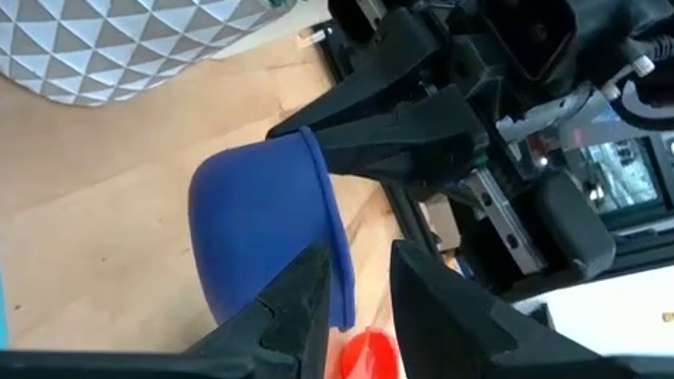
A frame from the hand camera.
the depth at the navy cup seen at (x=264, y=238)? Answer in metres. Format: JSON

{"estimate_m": 0.150}

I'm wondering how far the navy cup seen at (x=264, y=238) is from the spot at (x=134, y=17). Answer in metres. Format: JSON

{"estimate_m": 0.114}

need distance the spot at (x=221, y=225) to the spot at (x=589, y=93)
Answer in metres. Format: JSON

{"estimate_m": 0.177}

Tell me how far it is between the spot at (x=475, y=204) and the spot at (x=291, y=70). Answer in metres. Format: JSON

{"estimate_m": 0.362}

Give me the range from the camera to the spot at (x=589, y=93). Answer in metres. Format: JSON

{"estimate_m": 0.217}

